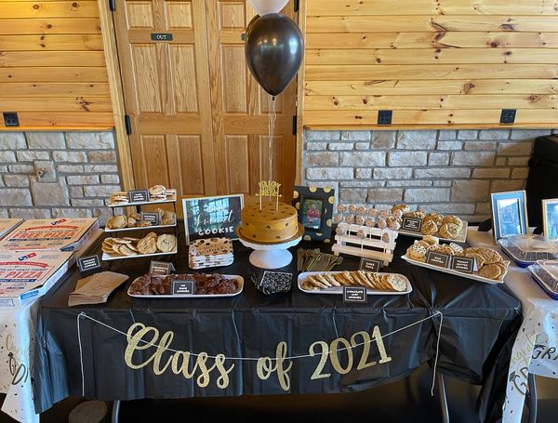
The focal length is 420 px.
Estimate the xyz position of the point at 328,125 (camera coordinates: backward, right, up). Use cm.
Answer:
(-317, 38, 65)

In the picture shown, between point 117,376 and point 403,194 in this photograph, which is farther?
point 403,194

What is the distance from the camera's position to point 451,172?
3277mm

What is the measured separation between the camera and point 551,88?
3.16 metres

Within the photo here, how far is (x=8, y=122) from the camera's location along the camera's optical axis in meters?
3.22

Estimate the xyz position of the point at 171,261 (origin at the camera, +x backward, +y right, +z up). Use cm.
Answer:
(-174, -45, -21)

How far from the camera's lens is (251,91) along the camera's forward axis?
3236 millimetres

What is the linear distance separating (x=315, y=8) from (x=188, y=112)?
47.6 inches

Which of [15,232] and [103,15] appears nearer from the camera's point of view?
[15,232]

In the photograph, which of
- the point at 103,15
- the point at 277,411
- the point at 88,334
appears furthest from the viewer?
the point at 103,15

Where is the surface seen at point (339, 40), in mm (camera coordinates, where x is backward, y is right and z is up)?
(-3002, 437, 1227)

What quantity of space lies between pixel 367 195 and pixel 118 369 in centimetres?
235

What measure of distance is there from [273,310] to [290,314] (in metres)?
0.06

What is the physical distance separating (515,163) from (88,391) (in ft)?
10.6

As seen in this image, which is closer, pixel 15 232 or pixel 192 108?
pixel 15 232

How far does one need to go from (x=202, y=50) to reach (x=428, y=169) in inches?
76.6

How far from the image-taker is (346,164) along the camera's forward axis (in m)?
3.22

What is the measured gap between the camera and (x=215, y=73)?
318 cm

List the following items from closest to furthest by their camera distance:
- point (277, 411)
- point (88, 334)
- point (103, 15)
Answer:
point (88, 334)
point (277, 411)
point (103, 15)

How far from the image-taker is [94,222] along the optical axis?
203 cm

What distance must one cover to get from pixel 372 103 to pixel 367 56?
1.12 ft

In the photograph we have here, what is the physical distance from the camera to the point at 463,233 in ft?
6.14

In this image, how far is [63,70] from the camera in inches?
122
